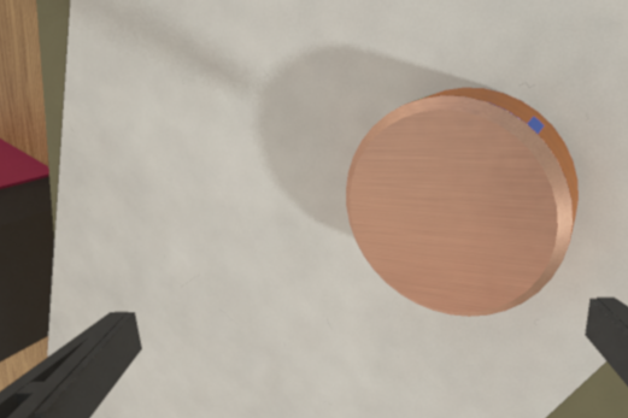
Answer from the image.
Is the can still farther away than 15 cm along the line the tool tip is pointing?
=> no
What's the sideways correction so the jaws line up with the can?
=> right by 4 cm
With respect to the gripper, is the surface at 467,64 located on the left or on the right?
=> right
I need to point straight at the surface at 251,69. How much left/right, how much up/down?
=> left by 5 cm; up by 5 cm
